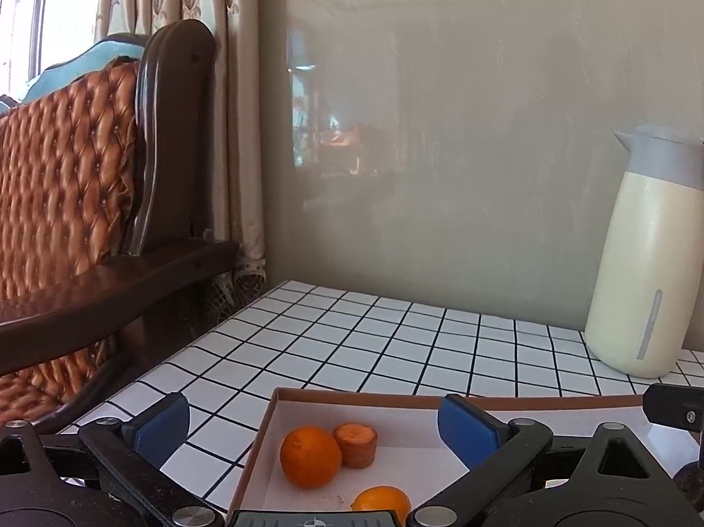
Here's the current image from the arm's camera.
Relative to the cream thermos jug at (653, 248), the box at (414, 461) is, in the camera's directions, 0.279 metres left, 0.169 metres down and 0.045 metres back.
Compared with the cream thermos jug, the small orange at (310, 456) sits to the left in the photo.
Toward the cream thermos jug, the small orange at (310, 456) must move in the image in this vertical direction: up.
